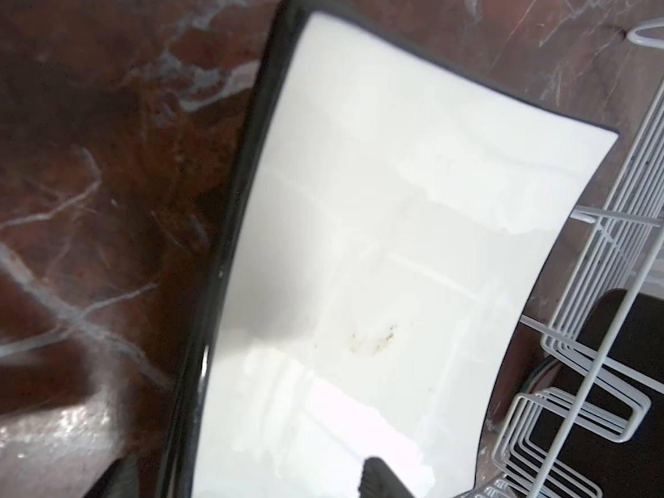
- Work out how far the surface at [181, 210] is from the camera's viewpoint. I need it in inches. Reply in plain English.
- It's roughly 3.8 inches from the lens.
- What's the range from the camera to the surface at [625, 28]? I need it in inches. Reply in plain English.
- Roughly 11.8 inches.
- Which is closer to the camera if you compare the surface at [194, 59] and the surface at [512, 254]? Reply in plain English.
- Closer: the surface at [194, 59]
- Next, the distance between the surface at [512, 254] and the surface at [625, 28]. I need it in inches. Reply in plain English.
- Just about 7.9 inches.
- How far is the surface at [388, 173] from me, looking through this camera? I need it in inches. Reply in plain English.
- I'd estimate 4.3 inches.
